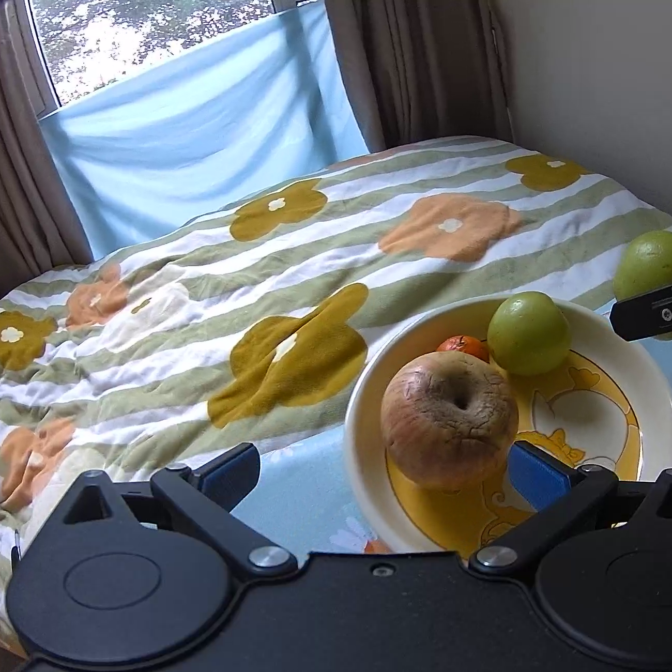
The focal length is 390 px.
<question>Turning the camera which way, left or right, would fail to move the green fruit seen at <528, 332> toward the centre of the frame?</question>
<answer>left</answer>
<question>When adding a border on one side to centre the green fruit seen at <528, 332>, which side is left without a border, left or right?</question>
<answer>left</answer>
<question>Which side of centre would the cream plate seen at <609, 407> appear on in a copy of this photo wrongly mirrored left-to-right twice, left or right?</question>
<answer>right</answer>
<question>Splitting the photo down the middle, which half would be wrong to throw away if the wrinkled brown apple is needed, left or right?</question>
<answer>right</answer>
